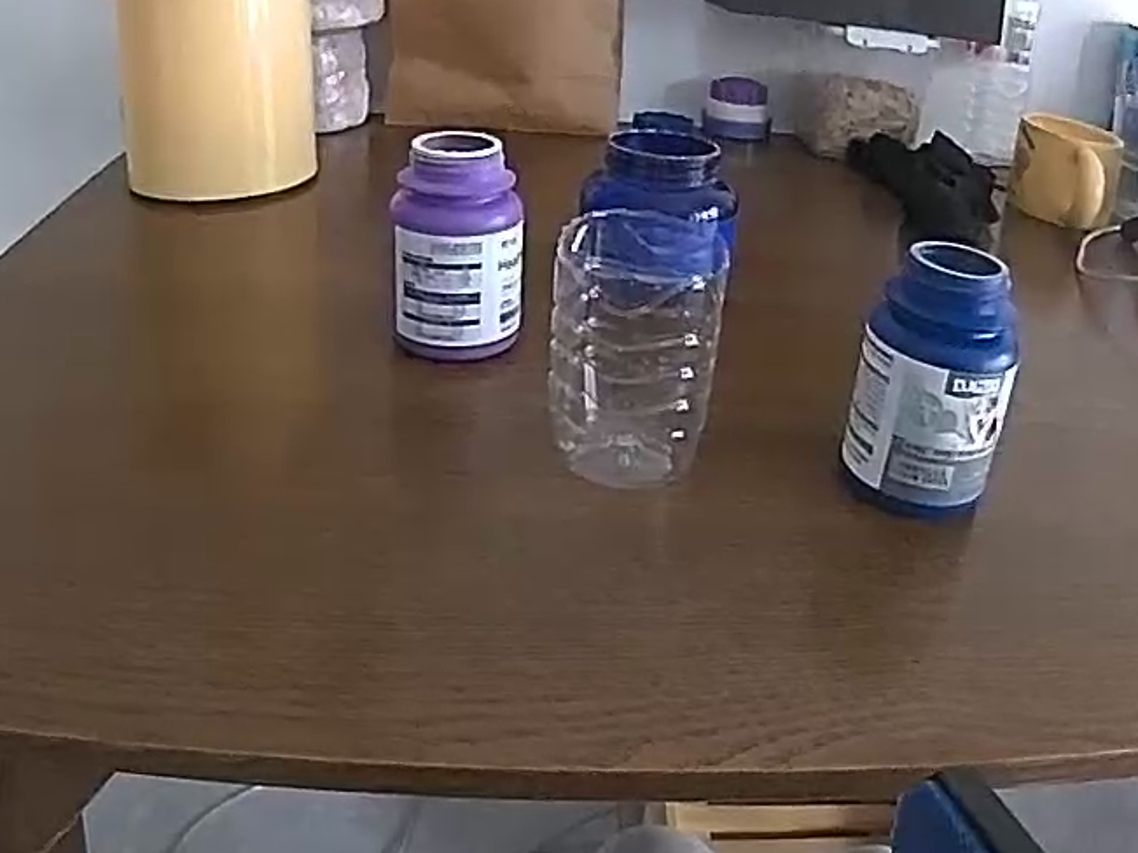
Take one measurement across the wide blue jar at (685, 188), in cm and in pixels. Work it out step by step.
Actual size ≈ 7.6 cm
Edges: (603, 159), (738, 207)
Apparent size = sqrt((738 - 603)^2 + (207 - 159)^2) = 143 px
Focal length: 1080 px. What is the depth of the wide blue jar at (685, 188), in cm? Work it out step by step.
Depth = focal length * actual size / apparent size = 1080 * 7.6 / 143 = 57.4 cm
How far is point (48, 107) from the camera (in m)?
1.00
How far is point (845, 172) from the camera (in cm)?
84.8
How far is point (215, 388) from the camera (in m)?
0.48
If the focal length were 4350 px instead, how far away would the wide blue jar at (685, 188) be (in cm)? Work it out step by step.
Depth = focal length * actual size / apparent size = 4350 * 7.6 / 143 = 231.2 cm
